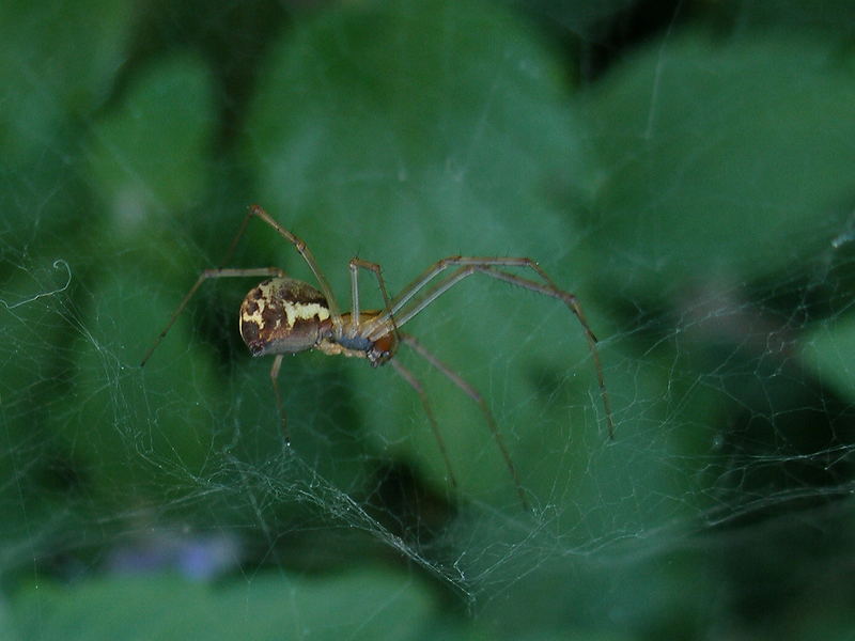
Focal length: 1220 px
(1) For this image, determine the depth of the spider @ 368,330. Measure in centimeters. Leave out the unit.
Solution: 4.5
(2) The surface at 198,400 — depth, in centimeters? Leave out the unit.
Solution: 4.3
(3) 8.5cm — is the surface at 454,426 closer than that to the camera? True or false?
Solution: true
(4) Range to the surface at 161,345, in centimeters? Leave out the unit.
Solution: 4.4
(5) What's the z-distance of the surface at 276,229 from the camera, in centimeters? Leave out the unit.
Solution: 4.6
